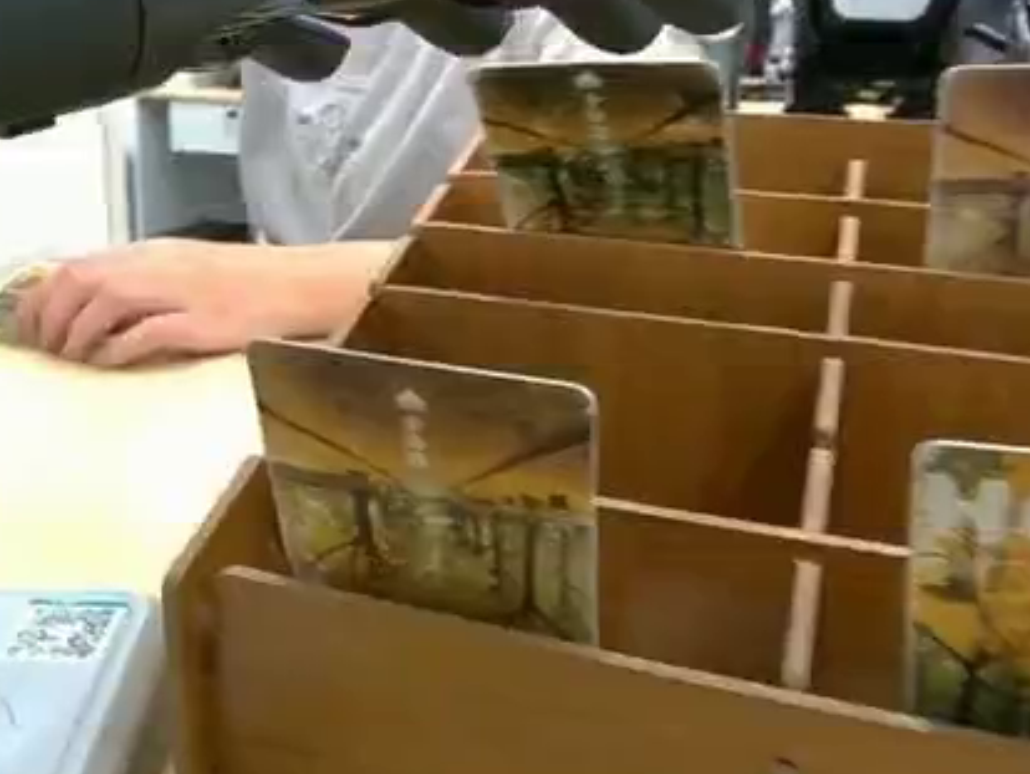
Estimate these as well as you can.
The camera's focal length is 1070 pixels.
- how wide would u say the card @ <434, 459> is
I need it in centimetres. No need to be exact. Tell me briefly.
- Side to side, the width of the card @ <434, 459> is about 5 centimetres.
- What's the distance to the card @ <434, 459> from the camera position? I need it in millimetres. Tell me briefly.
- Looking through the camera, the card @ <434, 459> is about 164 millimetres away.
